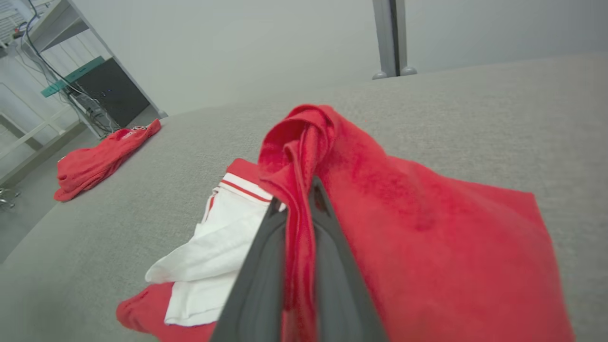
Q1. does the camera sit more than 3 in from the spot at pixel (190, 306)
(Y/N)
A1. Y

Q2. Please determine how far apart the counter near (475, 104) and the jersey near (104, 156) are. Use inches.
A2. Approximately 22.8 in.

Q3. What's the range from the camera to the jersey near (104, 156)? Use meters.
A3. Roughly 0.420 m.

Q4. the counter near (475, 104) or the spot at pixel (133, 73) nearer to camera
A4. Going with the counter near (475, 104).

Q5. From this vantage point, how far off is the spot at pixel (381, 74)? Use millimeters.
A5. That's 601 mm.

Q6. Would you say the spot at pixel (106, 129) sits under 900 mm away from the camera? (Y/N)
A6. N

